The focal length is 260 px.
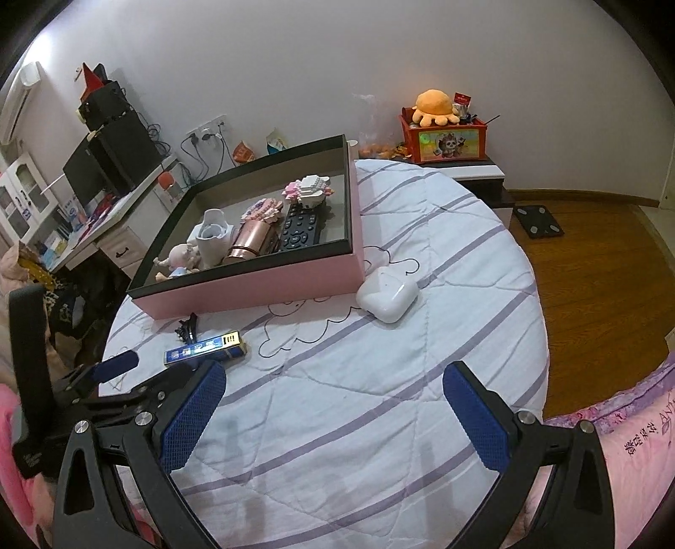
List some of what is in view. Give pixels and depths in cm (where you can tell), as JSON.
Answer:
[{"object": "monitor", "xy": [97, 177]}, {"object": "white earbud case", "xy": [387, 294], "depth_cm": 19.6}, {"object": "orange plush", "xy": [434, 107], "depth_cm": 73.6}]

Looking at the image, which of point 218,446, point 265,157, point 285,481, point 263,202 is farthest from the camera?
point 265,157

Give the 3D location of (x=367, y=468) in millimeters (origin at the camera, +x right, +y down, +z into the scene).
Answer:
(22, 114, 136)

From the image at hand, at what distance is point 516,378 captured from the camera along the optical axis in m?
0.14

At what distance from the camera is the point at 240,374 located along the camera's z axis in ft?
0.68

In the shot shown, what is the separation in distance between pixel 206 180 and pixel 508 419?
472 mm

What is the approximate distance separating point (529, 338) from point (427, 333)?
0.276ft

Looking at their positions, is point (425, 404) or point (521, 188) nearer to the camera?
point (425, 404)

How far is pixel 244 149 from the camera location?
103.7cm

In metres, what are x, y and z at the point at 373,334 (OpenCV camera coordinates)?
(0.031, 0.034, 0.197)

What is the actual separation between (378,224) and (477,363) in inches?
6.87

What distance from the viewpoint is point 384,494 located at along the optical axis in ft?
0.40

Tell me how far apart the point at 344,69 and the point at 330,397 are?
1147 mm

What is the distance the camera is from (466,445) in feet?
0.42

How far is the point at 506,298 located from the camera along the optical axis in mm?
179

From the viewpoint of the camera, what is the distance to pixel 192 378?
89 millimetres

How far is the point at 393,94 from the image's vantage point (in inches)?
33.47

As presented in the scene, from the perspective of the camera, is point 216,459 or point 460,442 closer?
point 460,442
